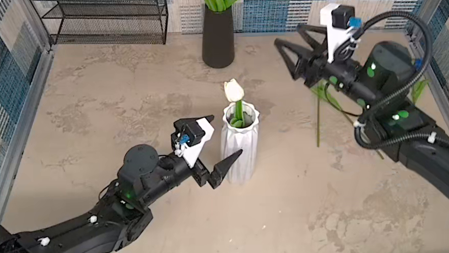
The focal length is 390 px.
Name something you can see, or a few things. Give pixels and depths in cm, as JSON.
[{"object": "black cylindrical vase", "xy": [218, 29], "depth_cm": 108.0}, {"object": "white ribbed ceramic vase", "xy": [244, 140], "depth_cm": 77.0}]
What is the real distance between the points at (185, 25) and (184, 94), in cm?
26.7
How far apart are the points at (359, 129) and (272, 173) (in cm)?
38.0
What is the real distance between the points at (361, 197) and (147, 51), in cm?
71.7
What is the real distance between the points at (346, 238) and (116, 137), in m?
0.599
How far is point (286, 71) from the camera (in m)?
1.158
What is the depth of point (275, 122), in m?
1.046
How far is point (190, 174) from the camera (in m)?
0.716
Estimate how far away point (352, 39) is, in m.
0.617
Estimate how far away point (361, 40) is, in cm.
62.6
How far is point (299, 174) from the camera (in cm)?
93.8
